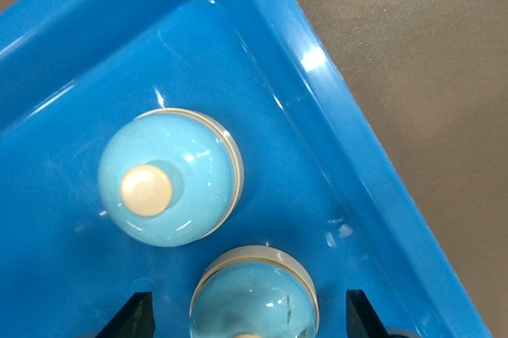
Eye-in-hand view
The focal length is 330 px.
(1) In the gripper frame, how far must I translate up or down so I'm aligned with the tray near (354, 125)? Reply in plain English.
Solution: Go 8.4 cm up.
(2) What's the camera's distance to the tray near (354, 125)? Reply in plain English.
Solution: Estimated at 13.3 cm.
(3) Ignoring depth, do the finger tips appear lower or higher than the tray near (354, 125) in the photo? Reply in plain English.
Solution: The finger tips are lower in the photo.
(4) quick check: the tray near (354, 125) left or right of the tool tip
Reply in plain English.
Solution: Easy: right.
